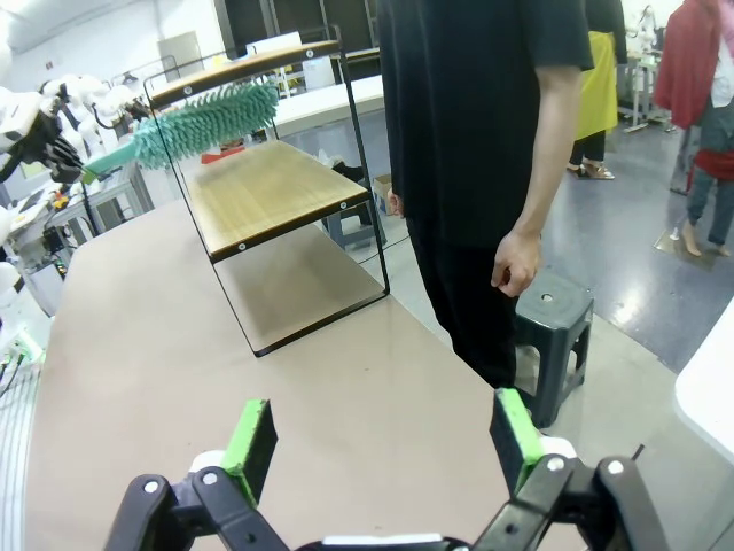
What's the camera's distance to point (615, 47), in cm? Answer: Maybe 207.4 centimeters.
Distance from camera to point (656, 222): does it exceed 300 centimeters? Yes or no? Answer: No
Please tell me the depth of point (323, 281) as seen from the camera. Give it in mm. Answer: Maybe 639 millimeters.
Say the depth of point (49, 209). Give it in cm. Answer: 196.4 centimeters or so.
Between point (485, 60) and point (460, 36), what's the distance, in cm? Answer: It's about 5.0 centimeters.
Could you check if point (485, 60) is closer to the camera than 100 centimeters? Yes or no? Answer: Yes
